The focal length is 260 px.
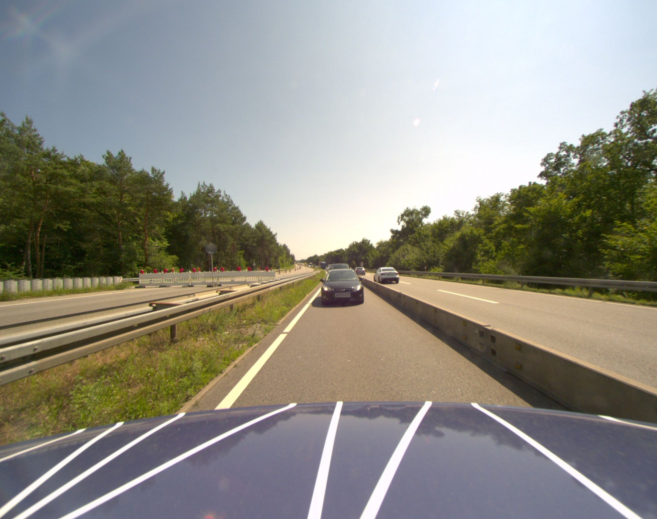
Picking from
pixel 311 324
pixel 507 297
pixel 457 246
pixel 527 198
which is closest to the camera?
pixel 311 324

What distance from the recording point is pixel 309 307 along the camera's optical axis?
11221 millimetres

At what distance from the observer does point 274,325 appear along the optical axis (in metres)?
7.30

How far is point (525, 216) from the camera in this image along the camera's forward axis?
1927 cm

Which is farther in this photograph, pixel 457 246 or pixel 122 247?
pixel 122 247

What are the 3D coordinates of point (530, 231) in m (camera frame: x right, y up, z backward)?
(17.25, 2.34, -21.71)

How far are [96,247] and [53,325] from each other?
96.7 feet

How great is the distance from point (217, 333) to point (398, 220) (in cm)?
7541

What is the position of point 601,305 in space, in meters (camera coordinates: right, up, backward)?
(10.16, -1.71, -9.21)

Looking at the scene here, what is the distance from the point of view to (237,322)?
7.37 metres

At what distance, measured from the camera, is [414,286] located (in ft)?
66.6

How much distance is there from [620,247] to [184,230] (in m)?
49.5

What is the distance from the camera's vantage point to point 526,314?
7794 mm

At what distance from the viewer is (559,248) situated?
17.3 m

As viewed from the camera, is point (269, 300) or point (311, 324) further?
point (269, 300)

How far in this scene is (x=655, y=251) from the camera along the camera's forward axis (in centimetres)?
1028

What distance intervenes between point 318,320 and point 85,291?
613 inches

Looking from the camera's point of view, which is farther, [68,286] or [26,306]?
[68,286]

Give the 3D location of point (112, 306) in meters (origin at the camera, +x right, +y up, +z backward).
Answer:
(-8.02, -1.78, -10.13)

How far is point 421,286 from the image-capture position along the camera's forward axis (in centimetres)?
1936

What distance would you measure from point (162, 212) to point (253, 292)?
34544 millimetres

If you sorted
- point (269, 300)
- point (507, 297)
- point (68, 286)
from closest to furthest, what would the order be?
1. point (269, 300)
2. point (507, 297)
3. point (68, 286)

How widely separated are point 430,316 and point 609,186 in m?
22.7
